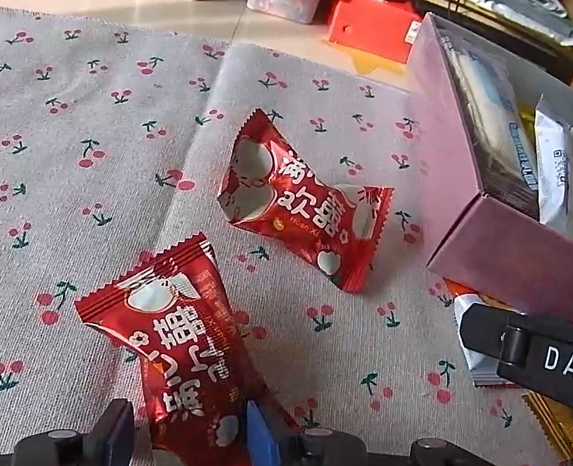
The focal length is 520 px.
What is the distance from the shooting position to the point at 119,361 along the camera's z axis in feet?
0.545

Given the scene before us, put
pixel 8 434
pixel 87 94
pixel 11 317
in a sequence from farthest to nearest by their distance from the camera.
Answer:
pixel 87 94 > pixel 11 317 > pixel 8 434

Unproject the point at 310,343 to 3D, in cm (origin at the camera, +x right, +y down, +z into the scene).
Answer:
(0.9, 4.1, 19.1)

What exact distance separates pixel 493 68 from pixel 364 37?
0.774 m

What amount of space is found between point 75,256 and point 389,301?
0.127m

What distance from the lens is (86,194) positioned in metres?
0.205

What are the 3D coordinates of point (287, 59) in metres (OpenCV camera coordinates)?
(0.003, -0.106, 0.307)

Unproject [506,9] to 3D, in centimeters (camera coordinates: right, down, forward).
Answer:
(43.8, -43.2, 87.9)

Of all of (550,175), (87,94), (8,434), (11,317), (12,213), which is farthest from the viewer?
(87,94)

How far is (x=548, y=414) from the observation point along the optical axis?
0.628ft

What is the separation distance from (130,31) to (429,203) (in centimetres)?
19.9

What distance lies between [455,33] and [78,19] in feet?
0.775

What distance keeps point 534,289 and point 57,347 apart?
0.620 ft

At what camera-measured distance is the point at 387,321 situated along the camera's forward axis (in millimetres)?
205

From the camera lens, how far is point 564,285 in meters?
0.197

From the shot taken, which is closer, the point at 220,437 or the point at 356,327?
the point at 220,437

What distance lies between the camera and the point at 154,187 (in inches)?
8.55

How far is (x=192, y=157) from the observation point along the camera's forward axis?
0.771 feet

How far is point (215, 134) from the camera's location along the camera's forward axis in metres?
0.248

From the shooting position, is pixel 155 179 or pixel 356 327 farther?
pixel 155 179

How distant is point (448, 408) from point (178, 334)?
111mm

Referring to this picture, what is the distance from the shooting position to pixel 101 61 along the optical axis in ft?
0.884

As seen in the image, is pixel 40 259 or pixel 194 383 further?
pixel 40 259
